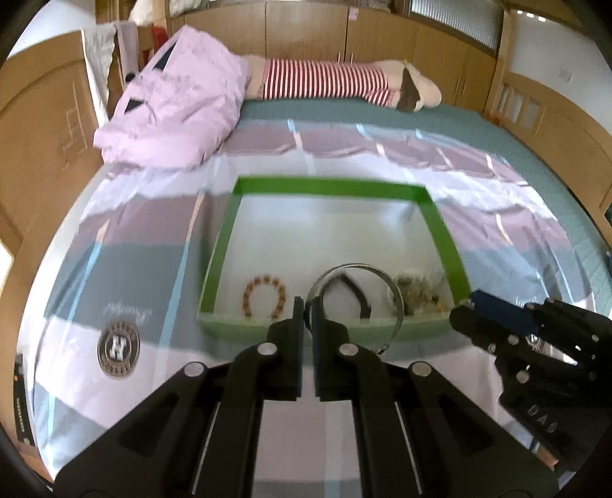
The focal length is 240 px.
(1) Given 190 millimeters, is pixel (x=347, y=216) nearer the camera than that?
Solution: No.
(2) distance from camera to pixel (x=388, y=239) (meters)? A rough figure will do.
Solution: Estimated at 0.33 meters.
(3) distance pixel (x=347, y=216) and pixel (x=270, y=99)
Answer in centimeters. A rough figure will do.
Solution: About 68 centimeters.
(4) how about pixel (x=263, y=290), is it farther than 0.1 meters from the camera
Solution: Yes.
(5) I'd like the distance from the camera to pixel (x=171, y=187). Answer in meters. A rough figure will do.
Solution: 0.41 meters or so.
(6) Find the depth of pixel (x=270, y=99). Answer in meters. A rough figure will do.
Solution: Pixel (x=270, y=99) sits about 0.77 meters away.
